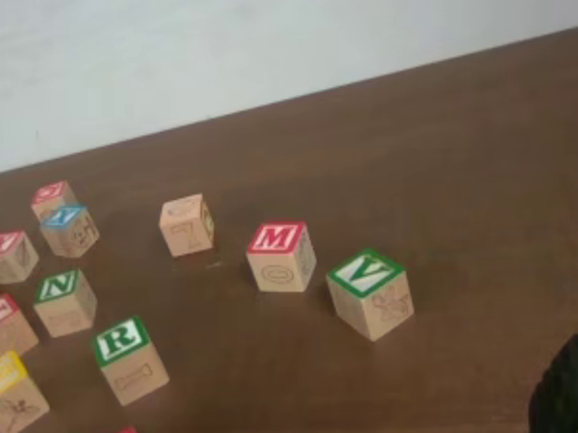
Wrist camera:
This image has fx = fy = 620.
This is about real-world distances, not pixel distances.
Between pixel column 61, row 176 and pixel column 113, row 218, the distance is 14.5 centimeters.
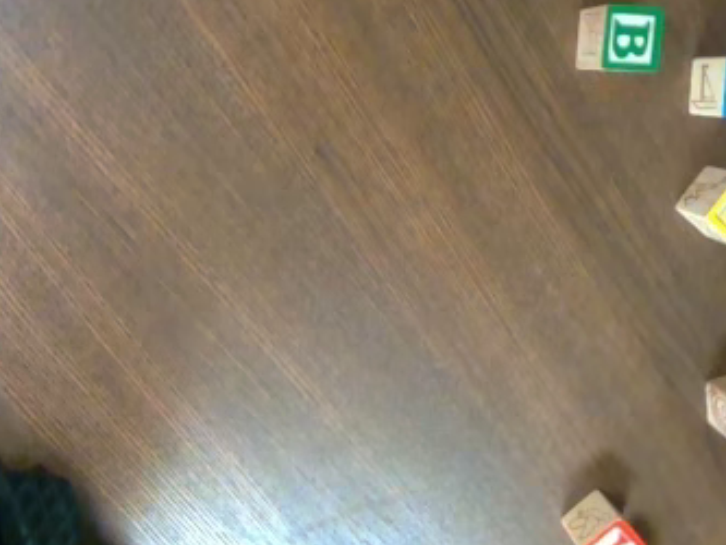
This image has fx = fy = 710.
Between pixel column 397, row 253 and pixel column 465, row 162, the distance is 5.9 centimeters.
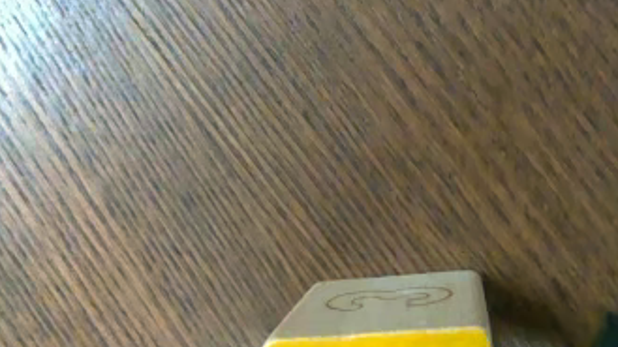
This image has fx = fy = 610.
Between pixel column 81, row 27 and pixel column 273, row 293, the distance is 5.8 centimeters.
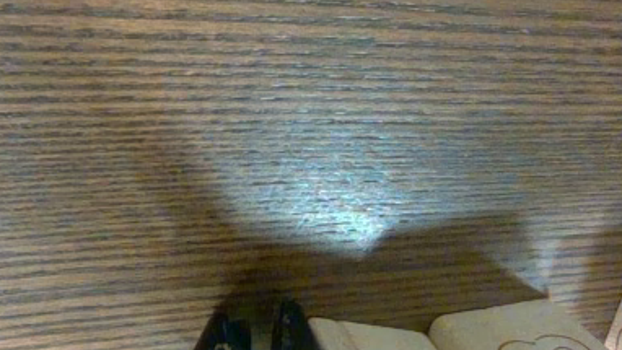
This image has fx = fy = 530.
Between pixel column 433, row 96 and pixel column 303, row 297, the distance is 4.3 centimeters.
